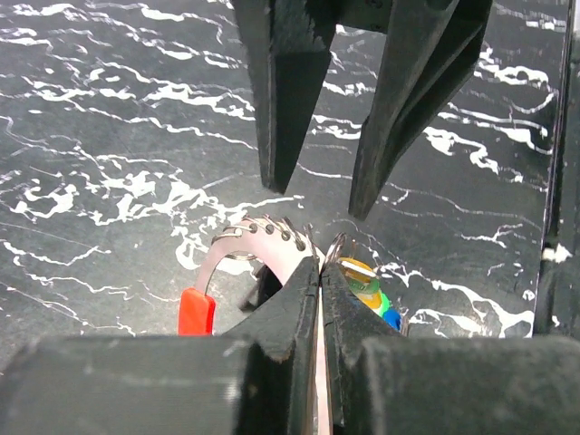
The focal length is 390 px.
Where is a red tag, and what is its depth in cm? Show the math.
Location: (198, 304)
Endpoints: (178, 311), (214, 311)
Size in pixels = 214 - 178 = 36 px
Physical size ≈ 1.7 cm
Distance = focal length × physical size / size in pixels = 390 × 1.7 / 36 = 18.4 cm
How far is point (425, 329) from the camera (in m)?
0.217
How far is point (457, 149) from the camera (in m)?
0.294
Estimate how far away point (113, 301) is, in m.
0.232
